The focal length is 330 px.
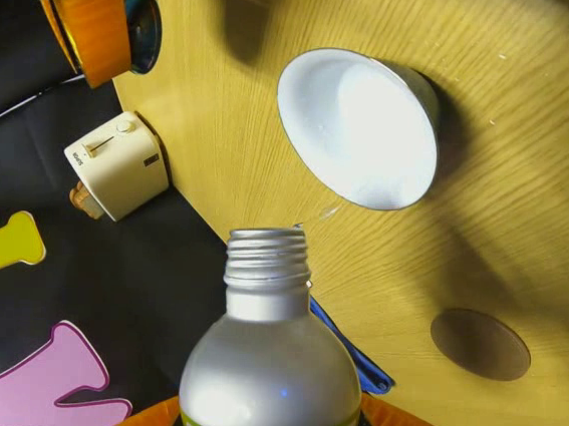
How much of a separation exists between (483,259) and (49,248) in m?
0.643

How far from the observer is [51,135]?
0.525 metres

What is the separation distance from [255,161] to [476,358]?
10.71 inches

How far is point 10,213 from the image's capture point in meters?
0.466

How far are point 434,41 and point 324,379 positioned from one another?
0.434ft

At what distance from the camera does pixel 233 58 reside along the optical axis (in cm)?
19.1

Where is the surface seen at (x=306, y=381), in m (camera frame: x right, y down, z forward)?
(0.006, 0.050, 0.073)

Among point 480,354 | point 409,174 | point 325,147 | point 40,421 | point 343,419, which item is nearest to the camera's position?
point 343,419

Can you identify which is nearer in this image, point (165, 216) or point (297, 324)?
point (297, 324)

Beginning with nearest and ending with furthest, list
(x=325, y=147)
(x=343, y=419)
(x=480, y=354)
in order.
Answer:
(x=343, y=419) < (x=325, y=147) < (x=480, y=354)

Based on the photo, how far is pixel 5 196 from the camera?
46.1 centimetres

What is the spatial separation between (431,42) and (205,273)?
51.4 cm

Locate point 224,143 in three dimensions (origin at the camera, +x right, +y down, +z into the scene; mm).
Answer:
(-58, -78, 306)

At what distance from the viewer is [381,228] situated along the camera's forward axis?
0.203m

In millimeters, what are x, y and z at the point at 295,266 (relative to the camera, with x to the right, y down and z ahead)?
(3, 17, 89)

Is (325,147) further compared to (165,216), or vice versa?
(165,216)

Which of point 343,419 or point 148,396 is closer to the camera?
point 343,419

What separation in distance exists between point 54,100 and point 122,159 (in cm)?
31.1

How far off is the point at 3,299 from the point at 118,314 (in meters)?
0.239

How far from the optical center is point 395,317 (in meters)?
0.268

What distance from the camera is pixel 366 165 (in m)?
0.126

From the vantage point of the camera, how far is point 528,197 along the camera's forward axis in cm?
10.5

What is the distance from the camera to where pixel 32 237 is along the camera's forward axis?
476 millimetres
